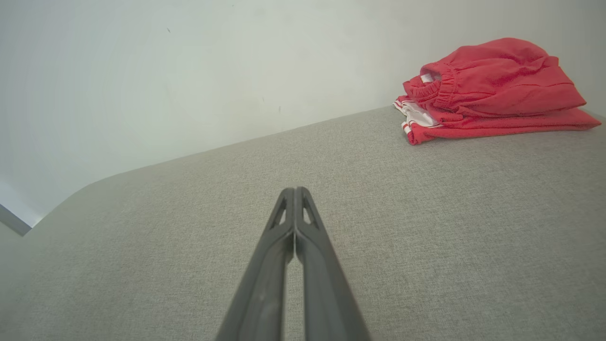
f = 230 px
Report the point-to-point distance between the garment at column 488, row 90 and point column 287, row 183. Use centimeters.
=> 27.2
How far into the scene is the garment at column 488, row 90, counting from the camera in centimeters?
=> 27.3
How far into the scene is point column 332, row 76, counting from the camera in centimeters?
=> 56.4
